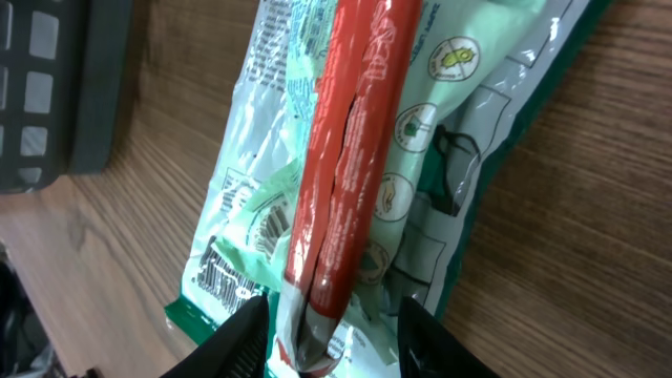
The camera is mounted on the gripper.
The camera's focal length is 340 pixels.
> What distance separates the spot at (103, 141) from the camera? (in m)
approx. 0.267 metres
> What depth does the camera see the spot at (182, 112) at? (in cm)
approx. 22.0 centimetres
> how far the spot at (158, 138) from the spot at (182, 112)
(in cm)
approx. 3.4 centimetres
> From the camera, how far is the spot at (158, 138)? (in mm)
approx. 238 millimetres
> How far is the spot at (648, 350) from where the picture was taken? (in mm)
approx. 94 millimetres
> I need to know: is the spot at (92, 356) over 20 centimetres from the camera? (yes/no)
yes
